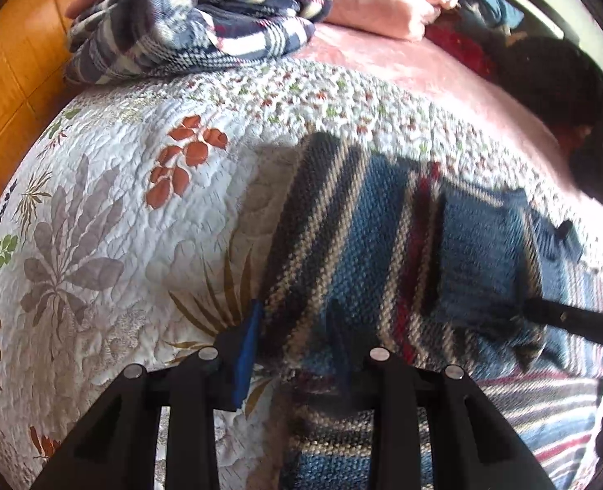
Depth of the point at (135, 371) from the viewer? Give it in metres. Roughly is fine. About 0.06 m
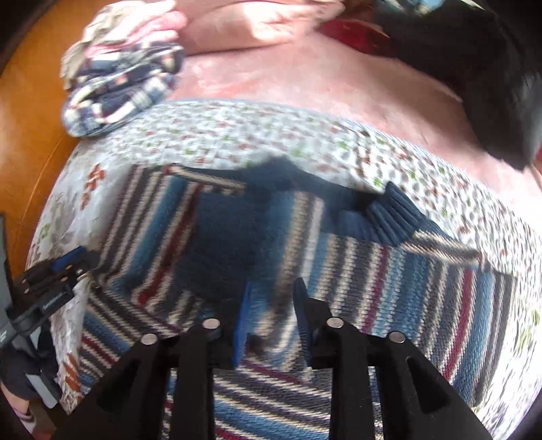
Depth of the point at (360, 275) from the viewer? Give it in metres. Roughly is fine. About 0.16 m
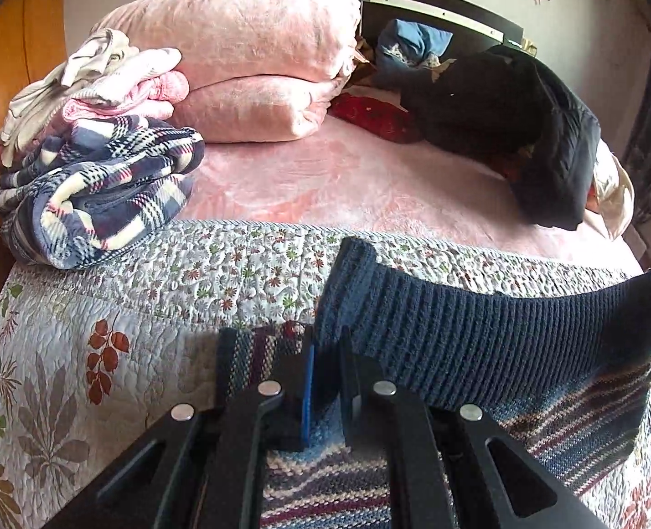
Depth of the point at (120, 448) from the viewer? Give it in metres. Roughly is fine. About 0.17 m
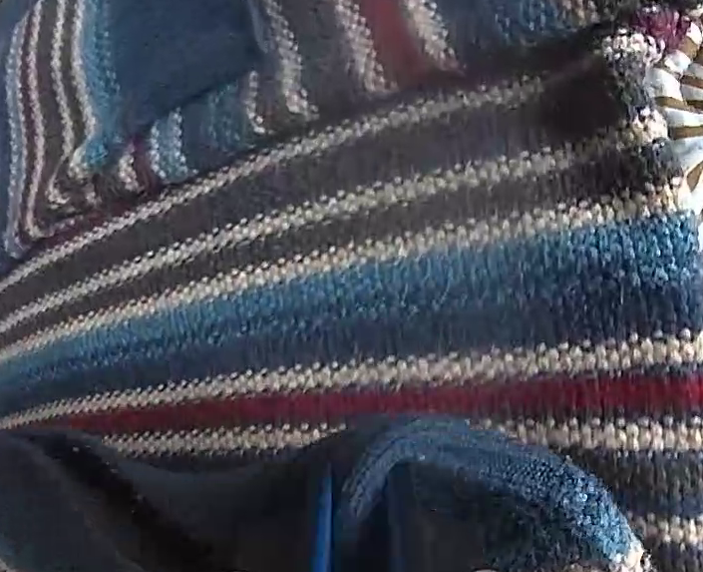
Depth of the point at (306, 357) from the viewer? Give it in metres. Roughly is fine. About 0.21 m
